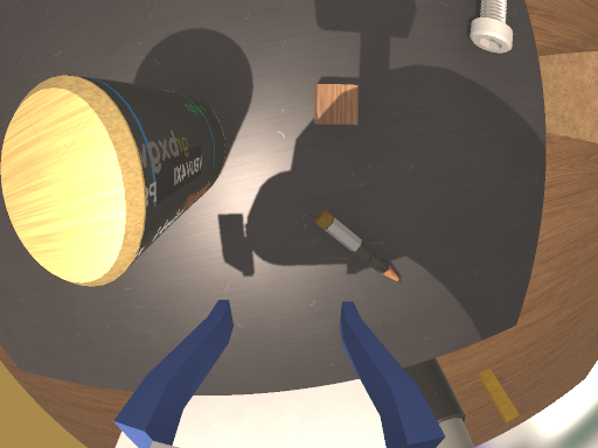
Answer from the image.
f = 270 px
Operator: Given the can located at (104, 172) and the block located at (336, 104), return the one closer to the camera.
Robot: the can
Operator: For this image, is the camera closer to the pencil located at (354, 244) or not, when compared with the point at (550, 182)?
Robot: yes
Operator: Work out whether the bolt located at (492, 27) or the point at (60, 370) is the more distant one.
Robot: the point at (60, 370)
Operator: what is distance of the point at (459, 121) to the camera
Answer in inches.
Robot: 6.4 inches
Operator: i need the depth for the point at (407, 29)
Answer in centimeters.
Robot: 13.8 centimeters
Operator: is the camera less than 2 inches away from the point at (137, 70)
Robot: no
